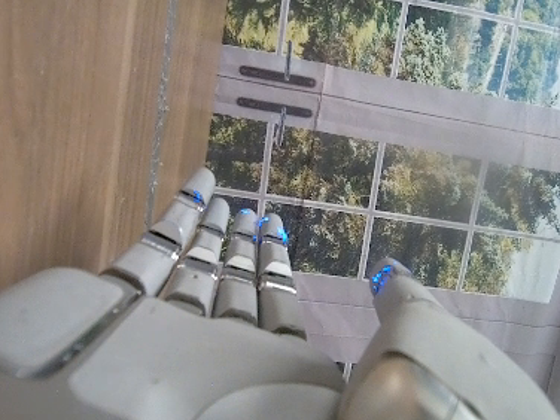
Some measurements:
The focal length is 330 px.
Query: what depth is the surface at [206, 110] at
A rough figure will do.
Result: 20 inches
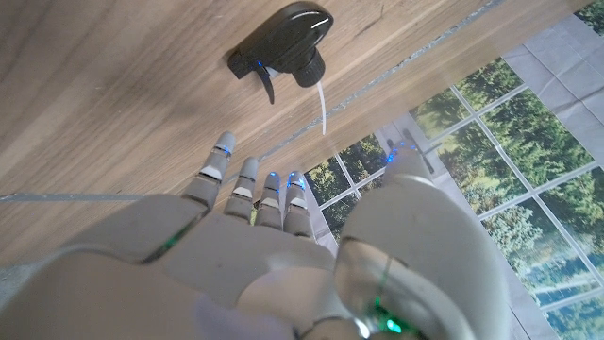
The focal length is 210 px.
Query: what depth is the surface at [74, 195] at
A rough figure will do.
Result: 10 inches
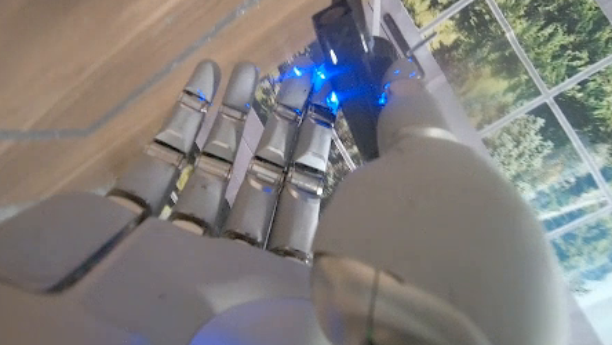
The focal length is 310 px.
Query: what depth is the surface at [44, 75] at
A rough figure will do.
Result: 10 inches
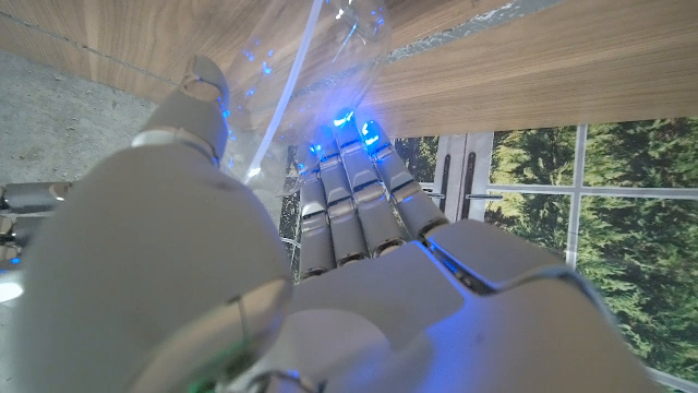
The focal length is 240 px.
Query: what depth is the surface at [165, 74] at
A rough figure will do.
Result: 18 inches
